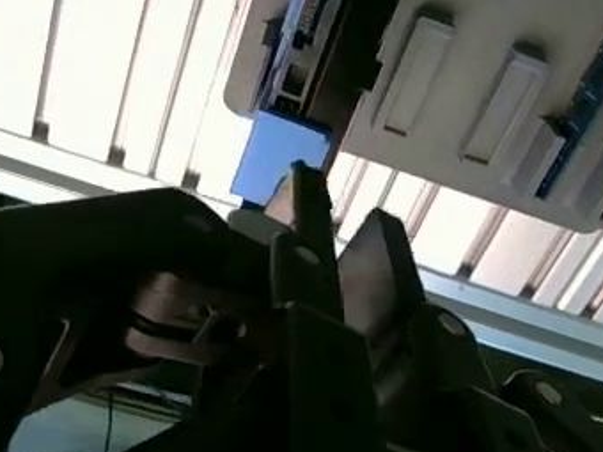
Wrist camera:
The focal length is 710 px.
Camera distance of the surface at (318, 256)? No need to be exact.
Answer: approx. 13 centimeters
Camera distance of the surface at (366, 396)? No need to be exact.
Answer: approx. 9 centimeters
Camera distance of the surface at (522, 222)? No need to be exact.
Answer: approx. 38 centimeters
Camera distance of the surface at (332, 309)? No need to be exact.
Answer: approx. 11 centimeters
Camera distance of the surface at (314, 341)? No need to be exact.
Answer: approx. 9 centimeters
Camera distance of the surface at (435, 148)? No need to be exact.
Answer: approx. 35 centimeters
